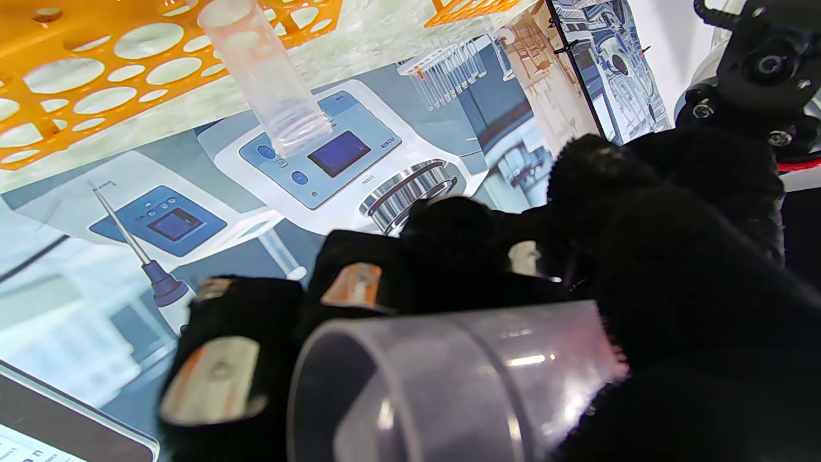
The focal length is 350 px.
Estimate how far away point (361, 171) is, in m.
0.751
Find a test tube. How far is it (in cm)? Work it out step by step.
Pixel: (235, 24)
Opposite edges: (239, 86), (288, 56)
Apparent size = sqrt((288 - 239)^2 + (86 - 56)^2) = 57 px
True size: about 2.7 cm
Distance from the camera = focal length * true size / apparent size = 350 * 2.7 / 57 = 16.6 cm
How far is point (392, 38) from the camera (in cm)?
52.6
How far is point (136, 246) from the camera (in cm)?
46.4
